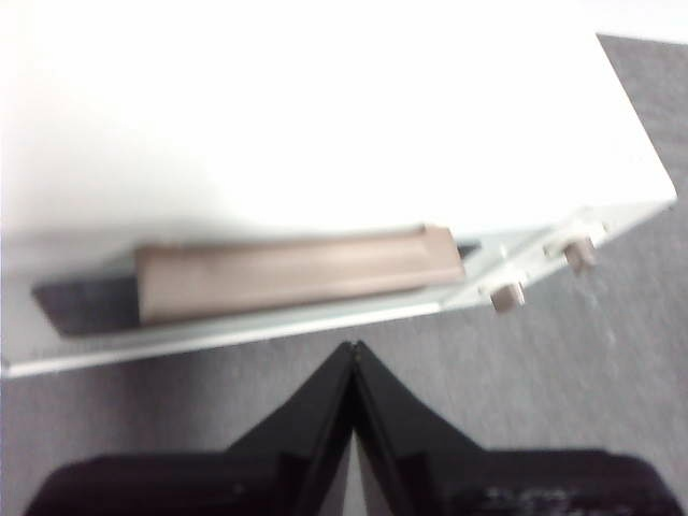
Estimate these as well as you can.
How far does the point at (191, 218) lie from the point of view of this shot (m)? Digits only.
0.179
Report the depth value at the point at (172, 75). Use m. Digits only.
0.203
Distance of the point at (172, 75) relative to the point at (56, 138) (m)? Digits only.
0.053
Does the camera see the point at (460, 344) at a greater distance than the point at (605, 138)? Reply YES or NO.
YES
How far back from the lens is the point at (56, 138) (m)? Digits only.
0.175
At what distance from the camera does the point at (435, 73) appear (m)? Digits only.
0.253
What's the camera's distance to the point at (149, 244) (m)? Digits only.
0.184
